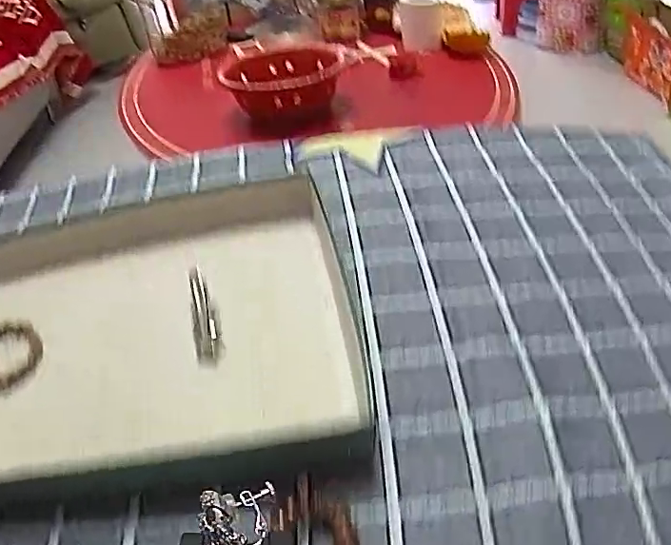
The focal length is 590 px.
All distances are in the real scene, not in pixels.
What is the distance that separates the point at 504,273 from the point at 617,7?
2.357 metres

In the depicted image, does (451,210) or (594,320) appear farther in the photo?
(451,210)

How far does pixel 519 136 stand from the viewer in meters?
0.493

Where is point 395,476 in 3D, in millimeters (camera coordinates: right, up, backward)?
(29, -90, -250)

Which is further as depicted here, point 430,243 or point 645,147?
point 645,147

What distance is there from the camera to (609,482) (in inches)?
9.41

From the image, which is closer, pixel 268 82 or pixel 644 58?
pixel 268 82

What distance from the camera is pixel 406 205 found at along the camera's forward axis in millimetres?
416

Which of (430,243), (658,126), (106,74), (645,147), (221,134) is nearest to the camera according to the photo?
(430,243)

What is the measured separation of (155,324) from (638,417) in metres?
0.275

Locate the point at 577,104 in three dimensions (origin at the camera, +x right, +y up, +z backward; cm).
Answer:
(85.4, 62.1, -188.8)

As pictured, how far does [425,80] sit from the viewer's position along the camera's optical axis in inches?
36.21

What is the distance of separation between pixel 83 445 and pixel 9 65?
1.826 metres

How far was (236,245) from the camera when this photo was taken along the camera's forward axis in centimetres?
39.1

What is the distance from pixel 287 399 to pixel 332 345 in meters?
0.042

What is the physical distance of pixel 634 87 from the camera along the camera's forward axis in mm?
2040

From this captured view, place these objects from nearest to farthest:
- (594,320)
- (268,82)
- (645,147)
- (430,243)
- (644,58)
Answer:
1. (594,320)
2. (430,243)
3. (645,147)
4. (268,82)
5. (644,58)

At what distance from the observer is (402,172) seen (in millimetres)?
453

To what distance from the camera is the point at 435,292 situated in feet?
1.129

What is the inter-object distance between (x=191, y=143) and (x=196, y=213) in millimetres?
451

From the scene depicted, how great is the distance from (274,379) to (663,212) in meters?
0.324

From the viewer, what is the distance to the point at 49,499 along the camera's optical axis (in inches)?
9.35

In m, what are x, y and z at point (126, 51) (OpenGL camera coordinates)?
(-0.865, 1.022, -2.369)
